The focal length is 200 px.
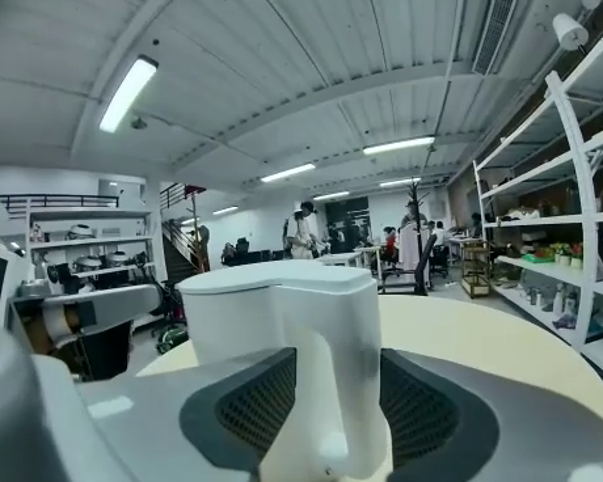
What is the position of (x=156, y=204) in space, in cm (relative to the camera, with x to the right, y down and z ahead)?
(-285.7, -73.4, 357.9)

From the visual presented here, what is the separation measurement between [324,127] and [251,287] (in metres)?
3.625

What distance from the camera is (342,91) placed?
2085 mm

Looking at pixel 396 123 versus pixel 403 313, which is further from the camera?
pixel 396 123

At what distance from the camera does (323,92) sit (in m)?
2.204

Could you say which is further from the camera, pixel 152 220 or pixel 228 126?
pixel 152 220

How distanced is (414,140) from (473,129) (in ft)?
4.842

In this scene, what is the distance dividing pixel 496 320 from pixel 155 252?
4.392 metres

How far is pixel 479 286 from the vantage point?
80.58 inches

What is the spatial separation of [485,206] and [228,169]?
16.671ft

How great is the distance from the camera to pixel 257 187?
16.717 ft

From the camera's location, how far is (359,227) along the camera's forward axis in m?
4.830

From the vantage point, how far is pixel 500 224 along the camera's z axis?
5.494ft

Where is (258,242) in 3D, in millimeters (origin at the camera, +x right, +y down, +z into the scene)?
(-1117, 45, 5229)

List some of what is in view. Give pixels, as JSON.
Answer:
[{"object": "handle", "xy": [338, 373]}]

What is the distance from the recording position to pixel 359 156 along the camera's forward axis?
4039 mm

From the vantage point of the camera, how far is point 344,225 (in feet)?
16.507

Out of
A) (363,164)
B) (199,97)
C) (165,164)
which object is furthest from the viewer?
(363,164)
